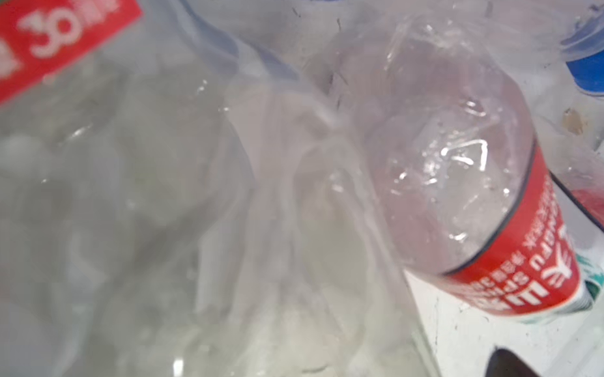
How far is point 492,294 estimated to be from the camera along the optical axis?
0.364 ft

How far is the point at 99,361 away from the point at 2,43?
3.9cm

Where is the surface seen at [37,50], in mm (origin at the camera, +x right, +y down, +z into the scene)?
(-26, -13, 42)

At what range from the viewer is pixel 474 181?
9.3 centimetres

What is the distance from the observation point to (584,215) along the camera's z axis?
13.2 centimetres

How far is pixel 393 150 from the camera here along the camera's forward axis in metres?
0.09

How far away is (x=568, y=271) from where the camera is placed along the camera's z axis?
11.3 centimetres

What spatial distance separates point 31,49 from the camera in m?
0.04

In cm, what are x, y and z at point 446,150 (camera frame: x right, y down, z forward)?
(3.0, -0.8, 9.1)

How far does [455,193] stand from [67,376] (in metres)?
0.07

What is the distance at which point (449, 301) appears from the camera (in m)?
0.19

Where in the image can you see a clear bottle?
[217, 316]

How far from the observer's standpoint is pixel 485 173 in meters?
0.09
